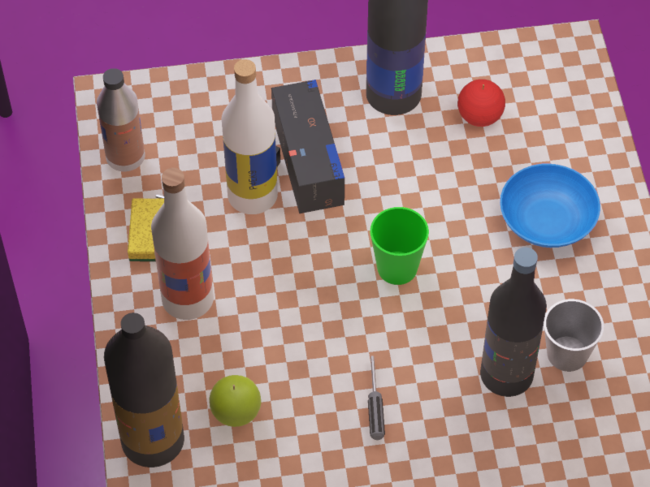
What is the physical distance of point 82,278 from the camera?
362.7cm

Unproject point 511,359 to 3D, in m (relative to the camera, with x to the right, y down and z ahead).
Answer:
(0.254, 0.159, 2.489)

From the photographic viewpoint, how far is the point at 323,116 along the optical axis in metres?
2.76

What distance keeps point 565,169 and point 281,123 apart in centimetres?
43.1

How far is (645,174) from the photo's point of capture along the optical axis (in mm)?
3765

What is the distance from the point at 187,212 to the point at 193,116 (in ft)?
1.36

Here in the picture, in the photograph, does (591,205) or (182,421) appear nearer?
(182,421)

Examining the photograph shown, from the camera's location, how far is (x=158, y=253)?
2.53 meters

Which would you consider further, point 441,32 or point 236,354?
point 441,32

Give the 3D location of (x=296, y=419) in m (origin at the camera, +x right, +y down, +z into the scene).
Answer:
(-0.039, 0.246, 2.556)

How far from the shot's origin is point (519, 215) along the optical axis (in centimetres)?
274.0

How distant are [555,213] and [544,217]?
0.061 feet

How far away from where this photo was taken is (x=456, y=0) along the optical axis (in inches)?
158.62

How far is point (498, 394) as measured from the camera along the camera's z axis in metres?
2.58

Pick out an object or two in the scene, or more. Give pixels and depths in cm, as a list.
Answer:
- bottle (120, 122): 269.3 cm
- bowl (550, 205): 275.2 cm

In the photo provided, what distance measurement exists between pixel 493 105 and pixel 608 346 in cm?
42.5

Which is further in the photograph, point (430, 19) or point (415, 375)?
point (430, 19)

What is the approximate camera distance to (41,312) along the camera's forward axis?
358.5 cm
